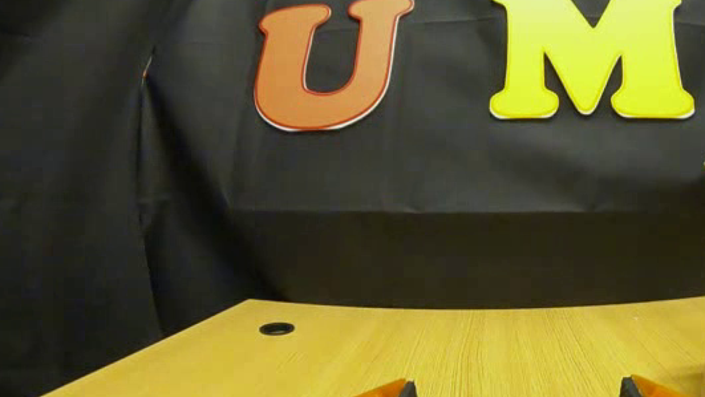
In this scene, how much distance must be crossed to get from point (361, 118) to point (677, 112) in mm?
504

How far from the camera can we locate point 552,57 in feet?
1.88

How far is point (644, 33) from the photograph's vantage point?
517 millimetres

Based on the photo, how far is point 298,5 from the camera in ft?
2.38

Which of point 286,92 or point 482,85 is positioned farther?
point 286,92

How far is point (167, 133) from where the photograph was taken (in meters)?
0.72

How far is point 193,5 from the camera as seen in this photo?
72.4 cm

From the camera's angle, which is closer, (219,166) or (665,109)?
(665,109)

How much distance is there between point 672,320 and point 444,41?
0.60 m

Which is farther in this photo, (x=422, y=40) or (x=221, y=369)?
(x=422, y=40)

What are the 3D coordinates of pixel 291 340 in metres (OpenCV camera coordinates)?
(-0.093, 0.205, 0.535)

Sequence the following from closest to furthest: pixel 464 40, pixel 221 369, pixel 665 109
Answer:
pixel 221 369 → pixel 665 109 → pixel 464 40

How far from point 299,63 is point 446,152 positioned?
315 millimetres

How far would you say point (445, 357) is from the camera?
0.44 metres

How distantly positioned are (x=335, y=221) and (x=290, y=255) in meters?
0.11

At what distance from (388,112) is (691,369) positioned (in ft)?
1.89

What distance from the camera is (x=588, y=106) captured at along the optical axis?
55.3 centimetres

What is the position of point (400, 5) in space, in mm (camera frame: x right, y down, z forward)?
(54, -374, 668)

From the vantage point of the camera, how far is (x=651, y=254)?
524 millimetres

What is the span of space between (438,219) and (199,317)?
49.1 centimetres

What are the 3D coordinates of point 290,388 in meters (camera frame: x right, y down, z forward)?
(-0.079, 0.209, 0.391)

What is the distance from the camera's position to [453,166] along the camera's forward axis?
61.9 cm

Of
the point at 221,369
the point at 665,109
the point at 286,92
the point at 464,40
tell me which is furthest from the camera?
the point at 286,92
